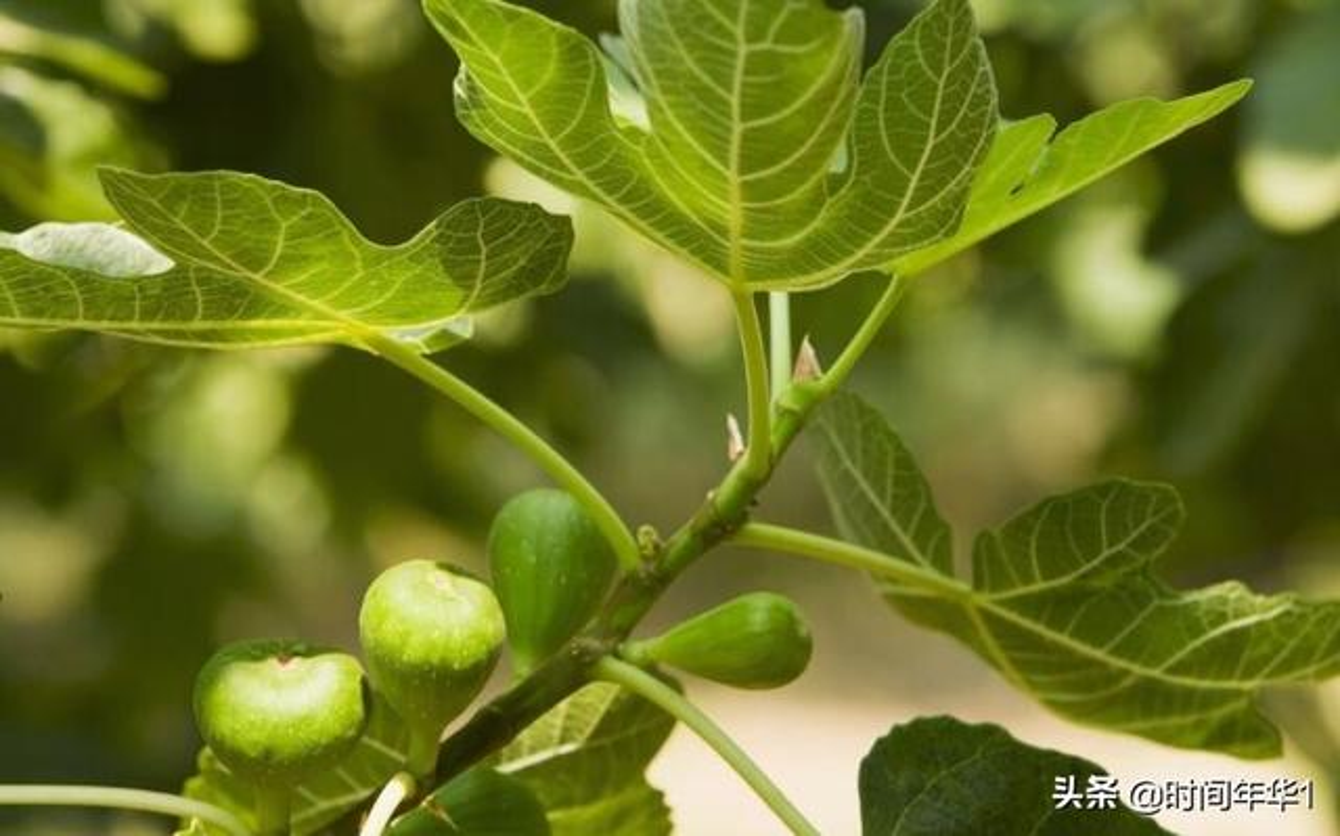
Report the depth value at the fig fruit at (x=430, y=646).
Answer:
69.1 centimetres, roughly.
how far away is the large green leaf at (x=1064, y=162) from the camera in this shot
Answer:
71.6 centimetres.
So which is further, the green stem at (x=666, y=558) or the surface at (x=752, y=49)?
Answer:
The more distant is the green stem at (x=666, y=558).
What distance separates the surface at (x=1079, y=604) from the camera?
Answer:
About 81.5 centimetres from the camera.
